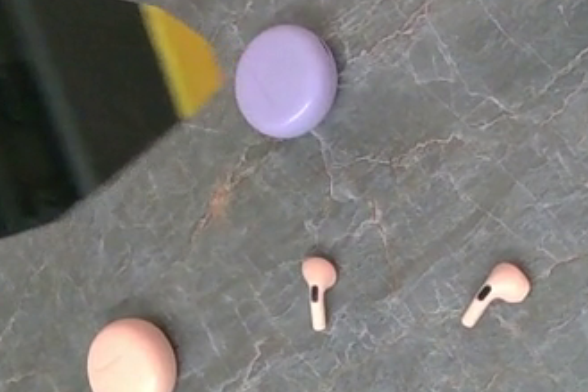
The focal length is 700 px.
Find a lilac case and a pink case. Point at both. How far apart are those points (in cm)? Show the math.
Lilac case: at (285, 79), depth ~ 30.2 cm
Pink case: at (133, 367), depth ~ 33.9 cm
Difference in the image plane ~ 15.5 cm
Depth difference = 33.9 - 30.2 = 3.7 cm
Distance = sqrt(difference in the image plane**2 + depth difference**2) = sqrt(15.5**2 + 3.7**2) = 15.9 cm
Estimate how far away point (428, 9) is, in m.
0.297
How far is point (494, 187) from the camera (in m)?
0.285
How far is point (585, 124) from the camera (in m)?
0.270
